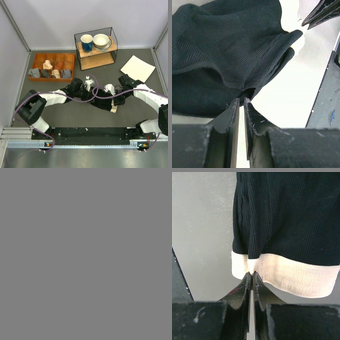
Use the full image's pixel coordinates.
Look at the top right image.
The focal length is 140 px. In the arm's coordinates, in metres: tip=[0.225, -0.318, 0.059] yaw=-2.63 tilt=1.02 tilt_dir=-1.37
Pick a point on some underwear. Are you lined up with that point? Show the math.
Underwear: at (214, 42)
Where the gripper would land, going straight down: (228, 100)
Gap right in the image ≈ -0.027 m
Gap up in the image ≈ 0.069 m
Image right, in the arm's axes = (cos(yaw), sin(yaw)) = (cos(-2.63), sin(-2.63)) = (-0.872, -0.490)
Image up, in the arm's axes = (-sin(yaw), cos(yaw)) = (0.490, -0.872)
Move = gap right × image right + gap up × image up = -0.027 × (-0.872, -0.490) + 0.069 × (0.490, -0.872) = (0.057, -0.047) m
New position = tip + move = (0.225, -0.318) + (0.057, -0.047) = (0.282, -0.365) m
Length of the move = √(0.057² + (-0.047)²) = 0.074 m
Lined up (within 0.02 m)? 0.074 ≥ 0.02, so no
